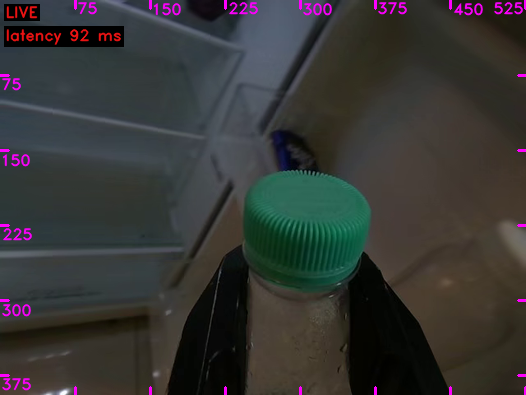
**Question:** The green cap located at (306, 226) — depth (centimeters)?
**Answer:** 6.6

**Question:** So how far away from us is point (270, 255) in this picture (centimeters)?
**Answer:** 7.1

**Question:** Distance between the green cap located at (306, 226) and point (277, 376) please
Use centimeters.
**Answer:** 4.4

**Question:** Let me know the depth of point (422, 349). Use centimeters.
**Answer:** 7.1

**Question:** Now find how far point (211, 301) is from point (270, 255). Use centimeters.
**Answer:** 2.1

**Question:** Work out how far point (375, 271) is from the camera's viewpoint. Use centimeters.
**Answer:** 8.6

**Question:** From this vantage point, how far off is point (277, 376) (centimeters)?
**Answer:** 8.4

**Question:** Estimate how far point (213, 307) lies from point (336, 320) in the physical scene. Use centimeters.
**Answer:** 3.0

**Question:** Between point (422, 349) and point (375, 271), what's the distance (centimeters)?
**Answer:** 2.1

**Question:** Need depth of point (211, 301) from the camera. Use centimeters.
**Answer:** 7.9

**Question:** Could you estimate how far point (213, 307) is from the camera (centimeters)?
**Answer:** 7.8

